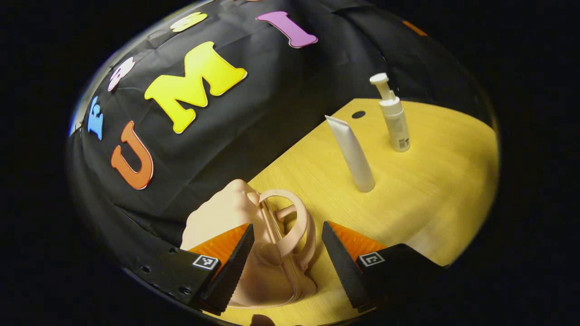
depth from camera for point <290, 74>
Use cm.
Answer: It's roughly 36.8 cm from the lens.
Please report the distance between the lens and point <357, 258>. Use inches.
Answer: Roughly 2.7 in.
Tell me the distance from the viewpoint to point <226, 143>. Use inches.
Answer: Somewhere near 15.9 in.
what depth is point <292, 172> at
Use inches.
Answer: It's roughly 14.8 in from the lens.
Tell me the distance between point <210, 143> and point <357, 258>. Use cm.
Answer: I get 45.2 cm.
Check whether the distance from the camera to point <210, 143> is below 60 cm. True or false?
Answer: true
